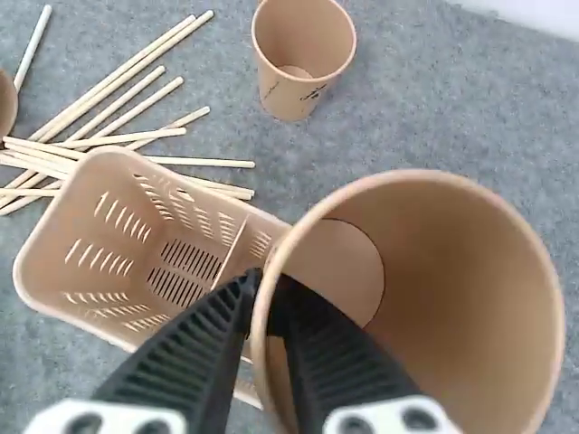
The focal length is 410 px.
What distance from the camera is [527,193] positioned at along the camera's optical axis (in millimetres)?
381

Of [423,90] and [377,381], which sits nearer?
[377,381]

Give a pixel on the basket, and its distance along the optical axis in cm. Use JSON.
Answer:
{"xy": [100, 227], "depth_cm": 23.6}

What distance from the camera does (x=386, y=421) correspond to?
0.075 m

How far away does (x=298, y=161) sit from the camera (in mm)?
364

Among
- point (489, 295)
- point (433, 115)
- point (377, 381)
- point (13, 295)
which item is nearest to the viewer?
point (377, 381)

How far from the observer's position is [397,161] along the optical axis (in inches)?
14.71

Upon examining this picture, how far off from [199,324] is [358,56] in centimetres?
35.1

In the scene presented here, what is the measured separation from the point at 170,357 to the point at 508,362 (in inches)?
3.93

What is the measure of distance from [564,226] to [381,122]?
19.3 centimetres

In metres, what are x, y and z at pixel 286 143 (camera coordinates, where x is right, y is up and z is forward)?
(0.001, 0.064, 0.366)

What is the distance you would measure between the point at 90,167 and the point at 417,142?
0.936 feet

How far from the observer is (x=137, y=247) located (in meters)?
0.298

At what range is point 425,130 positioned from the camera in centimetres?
38.4

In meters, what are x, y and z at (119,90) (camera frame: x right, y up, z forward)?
(-0.145, 0.108, 0.360)

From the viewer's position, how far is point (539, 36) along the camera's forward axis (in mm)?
424

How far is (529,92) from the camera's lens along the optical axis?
0.408 meters

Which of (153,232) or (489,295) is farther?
(153,232)
